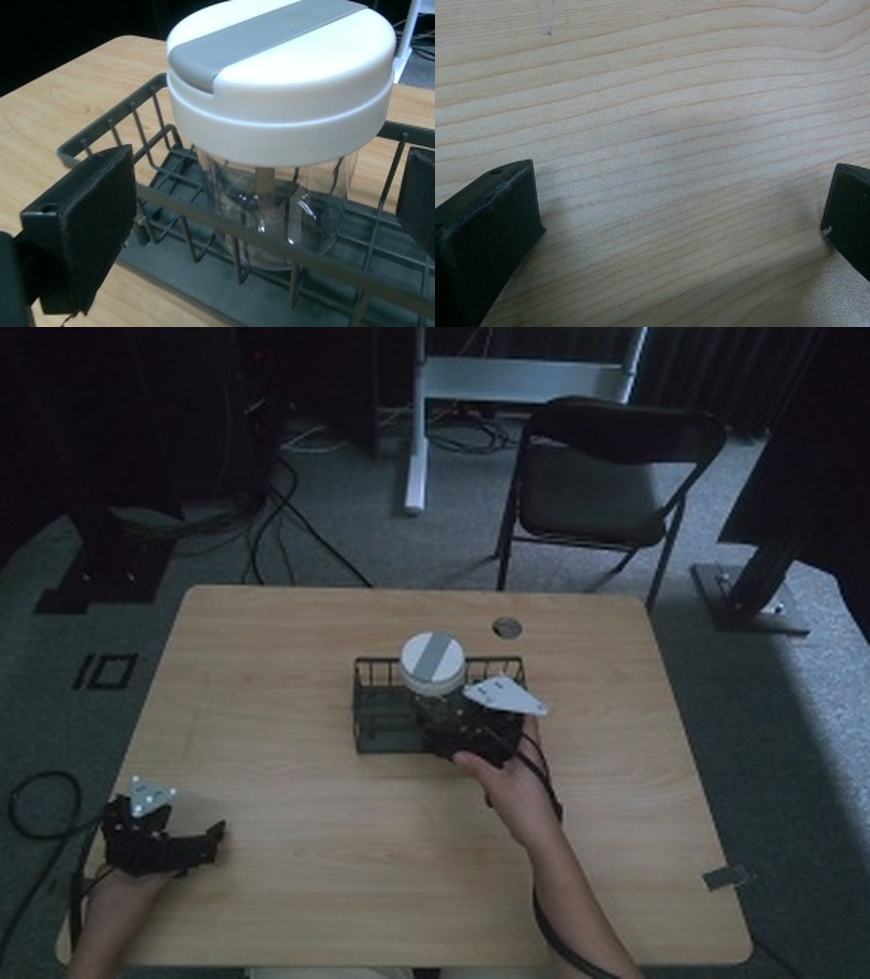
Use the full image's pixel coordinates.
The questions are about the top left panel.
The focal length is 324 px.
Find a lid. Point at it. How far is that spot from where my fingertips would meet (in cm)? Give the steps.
Where the fingertips would meet: pixel (259, 167), depth ≈ 11.2 cm
Lid: pixel (281, 55), depth ≈ 9.5 cm
Forward = object depth − fingertip depth = 9.5 − 11.2 = -1.7 cm
Right of the fingertips ≈ 0.5 cm
Down from the fingertips ≈ -3.4 cm
Total distance = √(forward² + right² + down²) = √((-1.7)² + 0.5² + (-3.4)²) = 3.8 cm
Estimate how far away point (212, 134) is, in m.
0.104
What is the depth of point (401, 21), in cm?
168.6
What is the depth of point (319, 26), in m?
0.108
